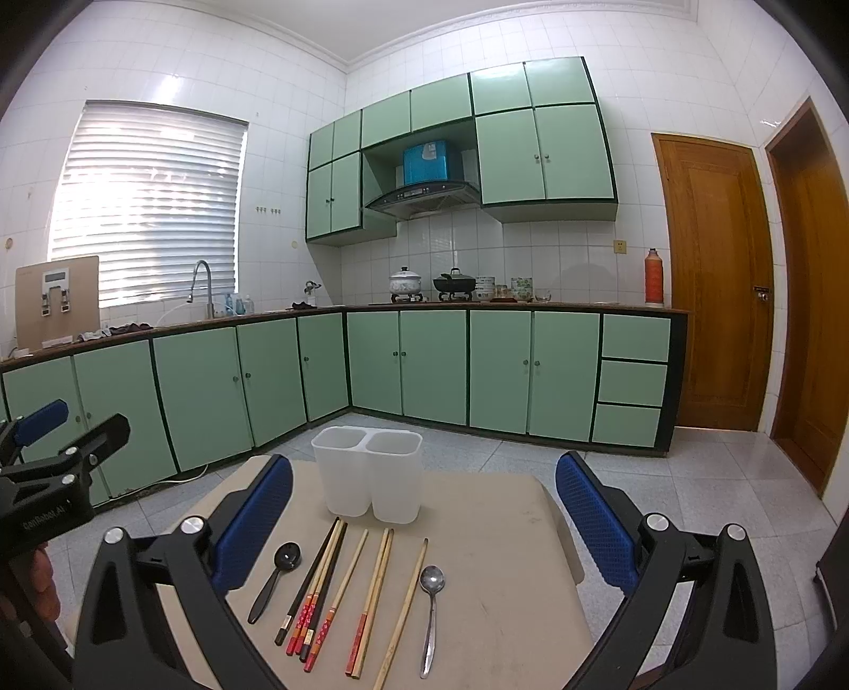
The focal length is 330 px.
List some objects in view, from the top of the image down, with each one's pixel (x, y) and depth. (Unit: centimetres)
- black range hood: [407, 202], 202.1 cm
- red thermos bottle: [653, 269], 149.0 cm
- white cooking pot: [405, 281], 222.8 cm
- wooden door: [373, 337], 218.8 cm
- wooden door: [500, 345], 174.5 cm
- wooden door: [269, 356], 171.9 cm
- black spoon: [287, 557], 32.9 cm
- silver metal spoon: [432, 579], 31.5 cm
- wooden chopstick: [324, 583], 30.2 cm

